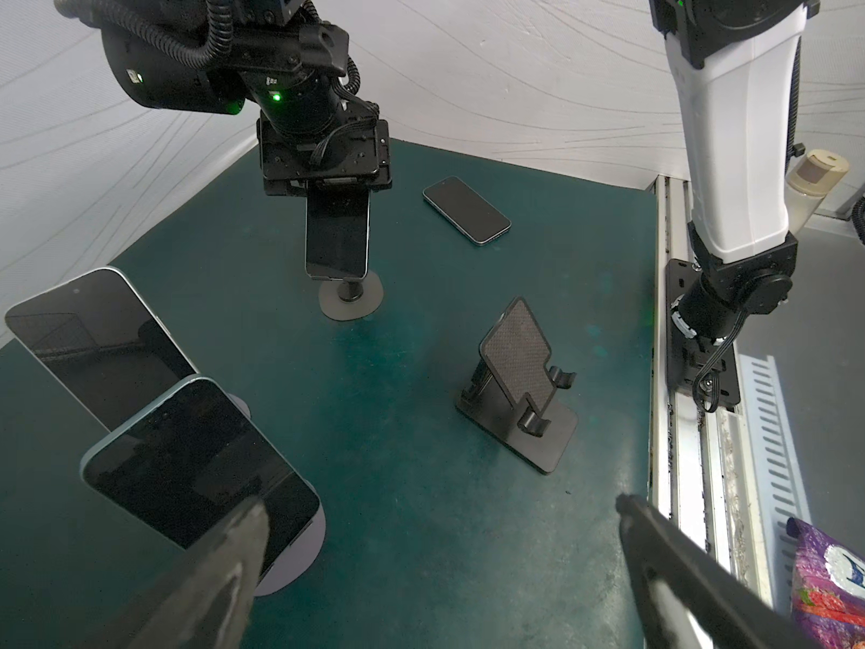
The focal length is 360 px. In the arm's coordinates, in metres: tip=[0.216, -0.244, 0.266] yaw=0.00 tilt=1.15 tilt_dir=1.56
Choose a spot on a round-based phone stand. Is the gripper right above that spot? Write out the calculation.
Round-based phone stand: at (351, 297)
Going straight down, the gripper lands at: (442, 593)
Error right in the image ~ -0.115 m
Error up in the image ~ 0.288 m
Image right, in the arm's axes = (cos(yaw), sin(yaw)) = (cos(0.00), sin(0.00)) = (1.000, 0.000)
Image up, in the arm's axes = (-sin(yaw), cos(yaw)) = (0.000, 1.000)
Move = error right * image right + error up * image up = -0.115 * (1.000, 0.000) + 0.288 * (0.000, 1.000) = (-0.115, 0.288) m
Target = tip + move = (0.216, -0.244) + (-0.115, 0.288) = (0.101, 0.044) m
Length of the move = sqrt((-0.115)**2 + 0.288**2) = 0.310 m
Lined up (within 0.02 m)? 0.310 >= 0.02, so no
